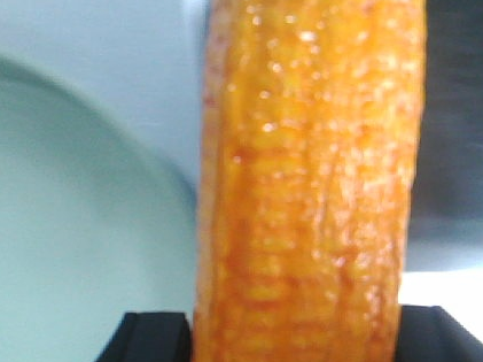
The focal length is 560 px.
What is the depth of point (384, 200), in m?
0.086
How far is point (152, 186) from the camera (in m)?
0.201
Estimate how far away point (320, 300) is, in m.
0.084
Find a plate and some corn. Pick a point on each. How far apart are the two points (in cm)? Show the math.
Plate: pixel (48, 229), depth ≈ 21.2 cm
Corn: pixel (313, 97), depth ≈ 8.1 cm
Gap across the image ≈ 9.3 cm
Depth gap = 21.2 − 8.1 = 13.1 cm
Straight-line distance = √(gap across the image² + depth gap²) = √(9.3² + 13.1²) = 16.1 cm
